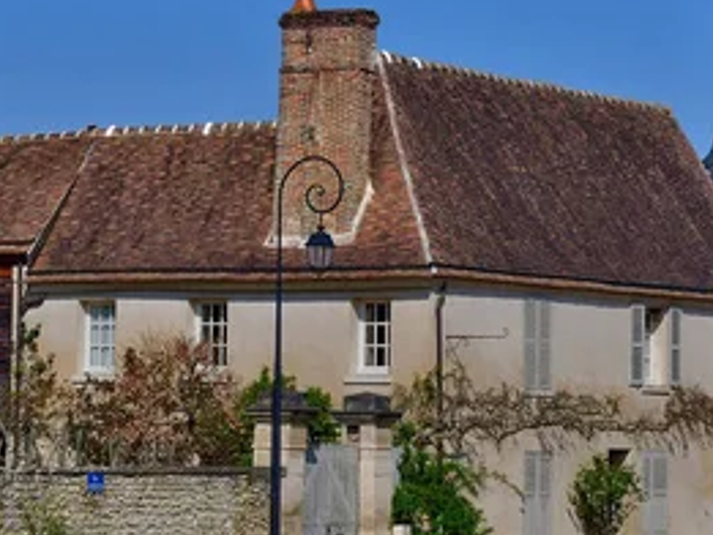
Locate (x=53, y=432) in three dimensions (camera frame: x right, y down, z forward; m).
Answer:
(-4.60, 2.51, 39.78)

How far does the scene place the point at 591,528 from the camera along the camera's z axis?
39873 mm

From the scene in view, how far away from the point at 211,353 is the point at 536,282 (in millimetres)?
4978

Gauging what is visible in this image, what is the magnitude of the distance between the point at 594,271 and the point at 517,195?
1.70 meters

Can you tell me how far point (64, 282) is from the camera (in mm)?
40351

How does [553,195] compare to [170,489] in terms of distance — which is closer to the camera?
[170,489]

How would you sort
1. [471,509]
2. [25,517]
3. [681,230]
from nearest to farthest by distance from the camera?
1. [25,517]
2. [471,509]
3. [681,230]

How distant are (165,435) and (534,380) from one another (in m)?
5.62

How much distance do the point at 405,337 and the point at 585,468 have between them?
4.11 m

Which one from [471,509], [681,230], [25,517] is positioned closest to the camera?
[25,517]

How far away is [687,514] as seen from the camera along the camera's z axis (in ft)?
138

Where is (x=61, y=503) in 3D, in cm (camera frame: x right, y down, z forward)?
(-354, 284, 3145)

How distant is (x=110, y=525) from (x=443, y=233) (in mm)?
8245

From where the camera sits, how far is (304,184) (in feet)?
128

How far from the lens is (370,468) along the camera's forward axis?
3569 centimetres

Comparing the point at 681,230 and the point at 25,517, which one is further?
the point at 681,230

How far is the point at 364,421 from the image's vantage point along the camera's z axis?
35.7m

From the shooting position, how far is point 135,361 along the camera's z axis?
38861 millimetres

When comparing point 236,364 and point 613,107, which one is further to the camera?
point 613,107

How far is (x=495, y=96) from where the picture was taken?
1686 inches

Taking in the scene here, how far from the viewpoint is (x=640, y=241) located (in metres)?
42.5

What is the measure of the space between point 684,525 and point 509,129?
23.0 feet

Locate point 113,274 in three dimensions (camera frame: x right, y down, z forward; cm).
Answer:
(-369, 10, 3979)
